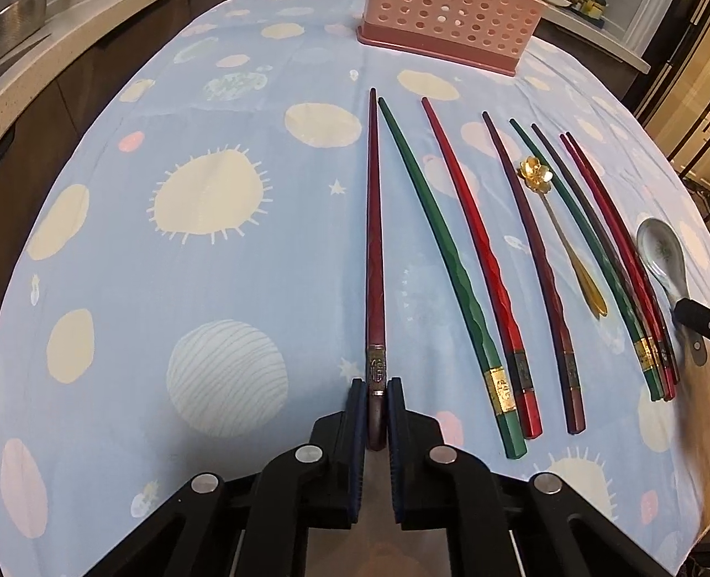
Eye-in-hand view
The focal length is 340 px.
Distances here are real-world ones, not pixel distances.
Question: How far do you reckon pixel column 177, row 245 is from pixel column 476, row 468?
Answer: Roughly 15.1 cm

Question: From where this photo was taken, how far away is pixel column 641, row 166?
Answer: Roughly 27.0 cm

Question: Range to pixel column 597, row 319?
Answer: Roughly 15.6 cm

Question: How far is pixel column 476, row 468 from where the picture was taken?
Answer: Roughly 6.4 cm

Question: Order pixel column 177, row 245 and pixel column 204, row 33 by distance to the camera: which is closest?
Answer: Pixel column 177, row 245

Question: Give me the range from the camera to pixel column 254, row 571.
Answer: Roughly 3.8 cm

